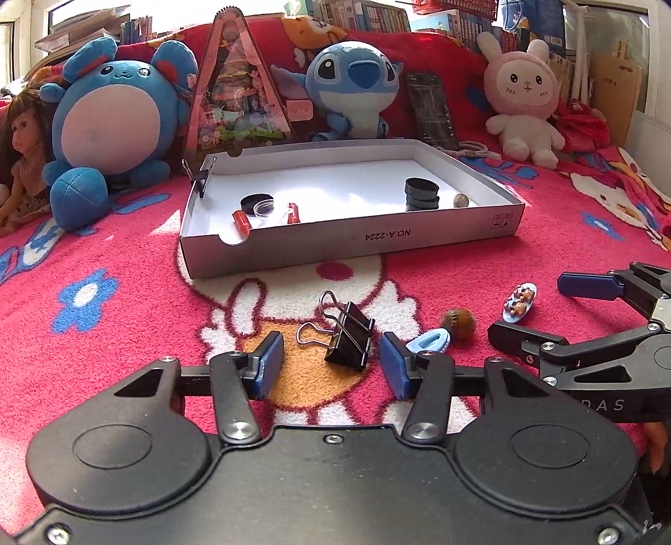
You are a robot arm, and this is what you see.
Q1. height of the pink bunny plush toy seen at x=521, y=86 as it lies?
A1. It stands 24.1 centimetres high.

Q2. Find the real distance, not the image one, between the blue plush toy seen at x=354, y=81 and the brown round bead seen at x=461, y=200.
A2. I get 23.6 centimetres.

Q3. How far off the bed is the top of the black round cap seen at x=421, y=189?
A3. It reaches 2.6 centimetres.

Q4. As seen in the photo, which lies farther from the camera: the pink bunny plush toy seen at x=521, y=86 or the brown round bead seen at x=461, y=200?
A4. Farther: the pink bunny plush toy

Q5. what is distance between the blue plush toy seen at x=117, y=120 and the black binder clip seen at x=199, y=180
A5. The distance is about 18.2 centimetres.

